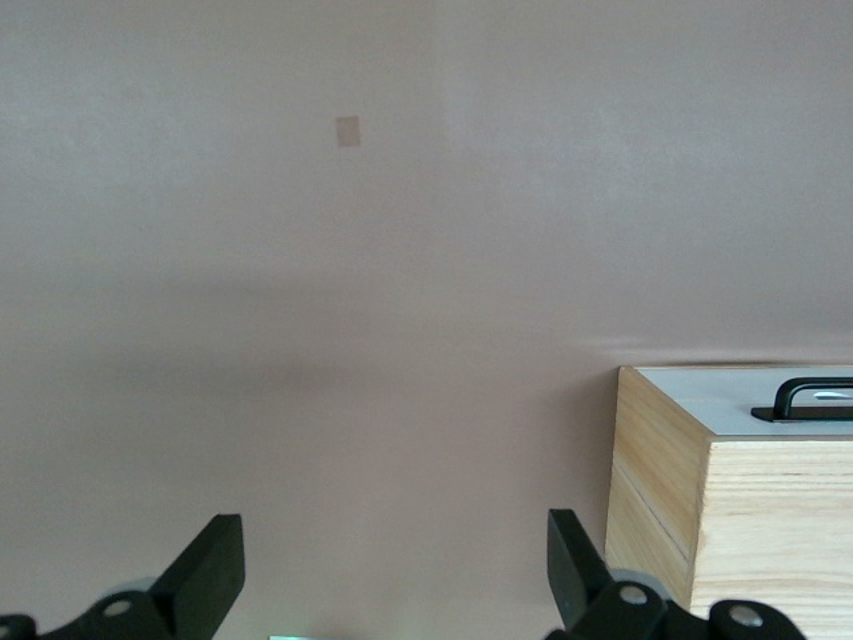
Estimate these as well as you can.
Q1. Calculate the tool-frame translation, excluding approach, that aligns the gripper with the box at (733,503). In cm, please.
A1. right by 25.7 and down by 10.4

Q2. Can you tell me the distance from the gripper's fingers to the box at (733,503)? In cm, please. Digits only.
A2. 37.0

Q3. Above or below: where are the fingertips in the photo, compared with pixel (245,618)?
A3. above

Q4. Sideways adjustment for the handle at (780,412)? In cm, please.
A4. right by 31.5

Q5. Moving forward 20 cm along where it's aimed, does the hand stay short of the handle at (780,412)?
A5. yes

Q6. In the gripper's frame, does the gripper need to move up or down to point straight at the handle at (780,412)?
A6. down

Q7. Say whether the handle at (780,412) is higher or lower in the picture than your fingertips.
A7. higher

